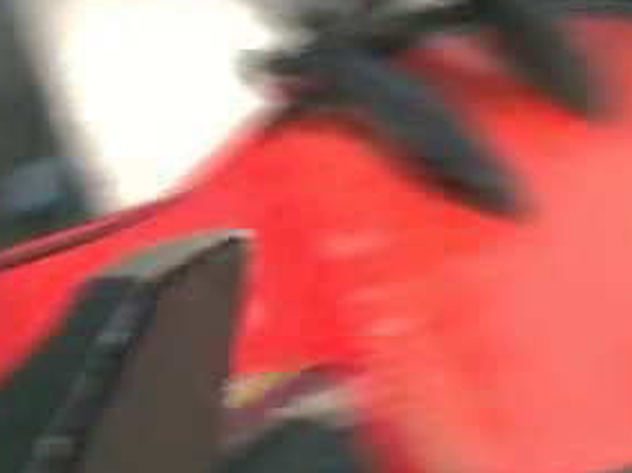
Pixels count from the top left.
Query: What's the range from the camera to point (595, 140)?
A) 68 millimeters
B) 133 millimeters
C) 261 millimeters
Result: C)
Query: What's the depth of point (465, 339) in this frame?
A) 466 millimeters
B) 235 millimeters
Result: B)
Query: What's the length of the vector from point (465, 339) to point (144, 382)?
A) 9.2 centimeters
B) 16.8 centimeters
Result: B)
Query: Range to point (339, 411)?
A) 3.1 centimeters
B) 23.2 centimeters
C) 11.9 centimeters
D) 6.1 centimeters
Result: B)
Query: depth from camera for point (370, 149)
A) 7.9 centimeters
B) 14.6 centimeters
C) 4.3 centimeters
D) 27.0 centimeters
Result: D)
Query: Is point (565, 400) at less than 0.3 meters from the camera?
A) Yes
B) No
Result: A)
